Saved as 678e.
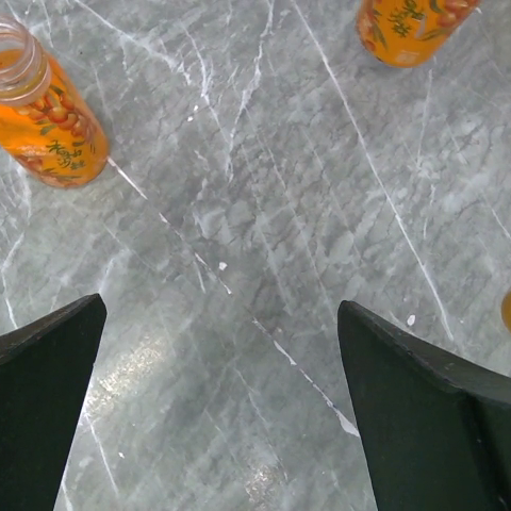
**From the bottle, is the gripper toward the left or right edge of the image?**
Right.

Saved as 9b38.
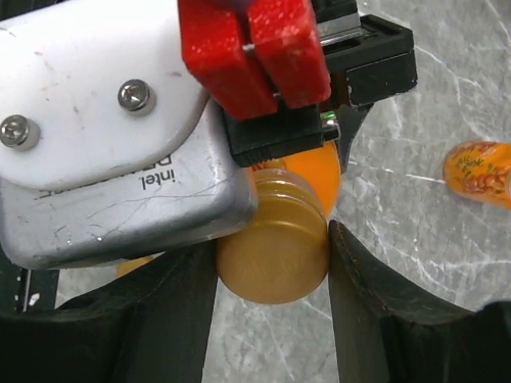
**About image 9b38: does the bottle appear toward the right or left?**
Right.

